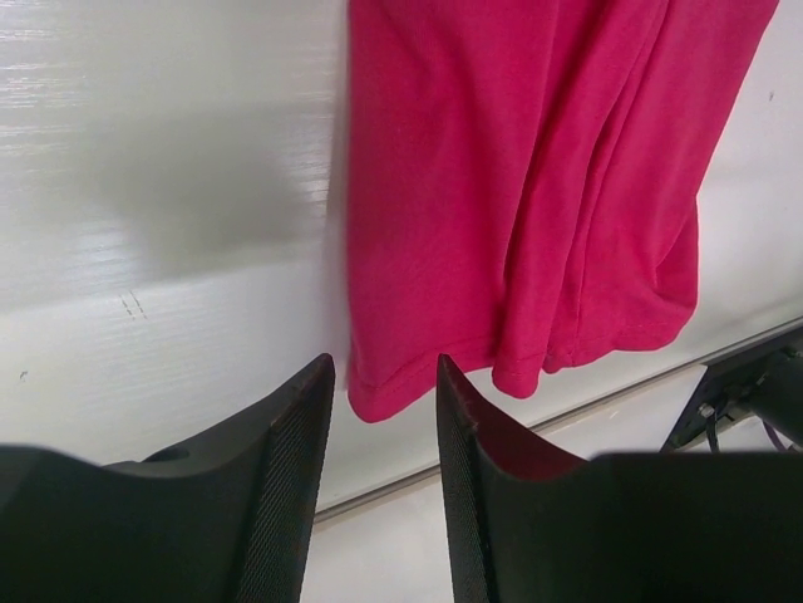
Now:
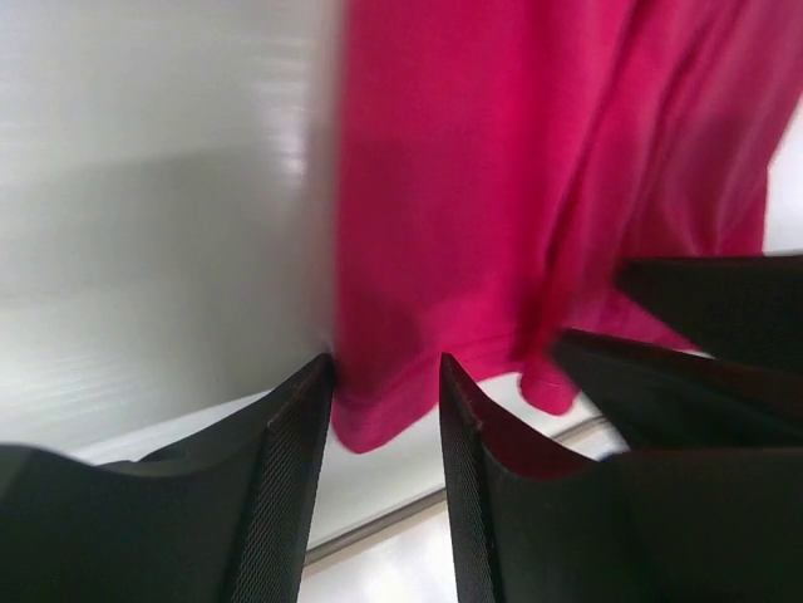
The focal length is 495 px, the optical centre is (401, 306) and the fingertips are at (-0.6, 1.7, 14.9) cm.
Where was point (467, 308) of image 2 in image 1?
[447, 315]
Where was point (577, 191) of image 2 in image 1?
[522, 230]
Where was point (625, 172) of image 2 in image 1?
[559, 220]
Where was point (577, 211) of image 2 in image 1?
[524, 247]
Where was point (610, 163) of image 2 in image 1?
[546, 213]
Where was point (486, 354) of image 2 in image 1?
[467, 351]
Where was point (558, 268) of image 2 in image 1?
[515, 286]
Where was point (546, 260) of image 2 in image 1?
[504, 280]
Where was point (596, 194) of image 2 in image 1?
[538, 233]
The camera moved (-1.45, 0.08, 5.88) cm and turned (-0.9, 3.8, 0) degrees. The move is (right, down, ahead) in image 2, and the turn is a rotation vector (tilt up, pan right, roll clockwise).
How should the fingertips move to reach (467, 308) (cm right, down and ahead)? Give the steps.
Same point in image 1: (447, 315)
Lens distortion: small
Corrected for the turn = (447, 315) rotated by (0.9, -3.8, 0) degrees = (414, 307)
Parallax in x = 414 - 467 = -53 px
Pixels from centre = 414 - 401 = 13 px
Depth = (focal length · move right - pixels from centre · move ahead) / parallax = (495 · (-1.45) - 13 · 5.88) / (-53) = (-717.75 - 76.44) / (-53) = -794.19 / (-53) = 15.0 cm
Right of the camera = (x - centre x) · depth / focal length = (467 - 401) · 15.0 / 495 = 2.0 cm
Down from the camera = (y - centre y) · depth / focal length = (308 - 306) · 15.0 / 495 = 0.1 cm
Offset = (right, down, depth) - fingertips = (2.0, 0.1, 15.0) - (-0.6, 1.7, 14.9) = (2.6, -1.6, 0.1) cm
Between the fingers? maybe
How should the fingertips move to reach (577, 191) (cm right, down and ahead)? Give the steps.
Same point in image 1: (522, 230)
Lens distortion: small
Corrected for the turn = (522, 230) rotated by (0.9, -3.8, 0) degrees = (488, 223)
Parallax in x = 488 - 577 = -89 px
Pixels from centre = 488 - 401 = 87 px
Depth = (focal length · move right - pixels from centre · move ahead) / parallax = (495 · (-1.45) - 87 · 5.88) / (-89) = (-717.75 - 511.56) / (-89) = -1229.31 / (-89) = 13.8 cm
Right of the camera = (x - centre x) · depth / focal length = (577 - 401) · 13.8 / 495 = 4.9 cm
Down from the camera = (y - centre y) · depth / focal length = (191 - 306) · 13.8 / 495 = -3.2 cm
Offset = (right, down, depth) - fingertips = (4.9, -3.2, 13.8) - (-0.6, 1.7, 14.9) = (5.5, -4.9, -1.1) cm
Between the fingers? no
